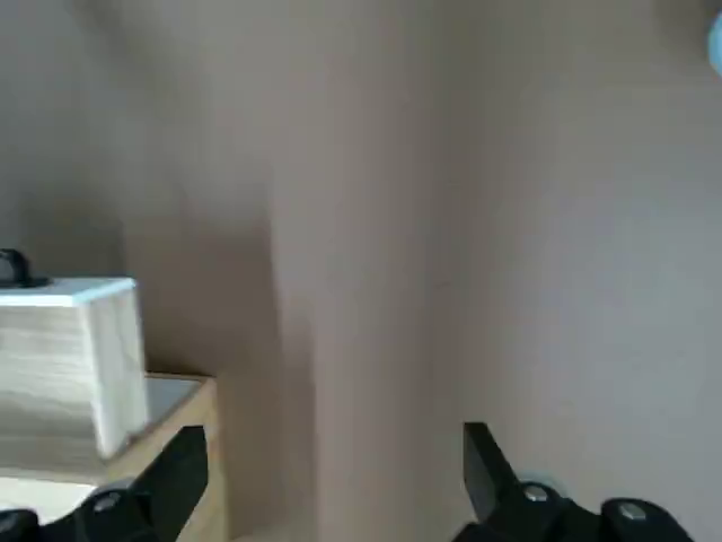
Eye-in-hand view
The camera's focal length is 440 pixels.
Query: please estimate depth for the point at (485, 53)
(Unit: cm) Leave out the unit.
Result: 44.0
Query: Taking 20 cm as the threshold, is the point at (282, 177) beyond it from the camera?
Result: Yes.
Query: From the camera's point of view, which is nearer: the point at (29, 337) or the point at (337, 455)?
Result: point at (29, 337)
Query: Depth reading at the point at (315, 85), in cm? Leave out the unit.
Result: 47.1
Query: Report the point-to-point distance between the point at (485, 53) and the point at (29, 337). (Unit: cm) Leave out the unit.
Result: 55.1
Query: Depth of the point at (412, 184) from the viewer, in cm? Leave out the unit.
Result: 47.8
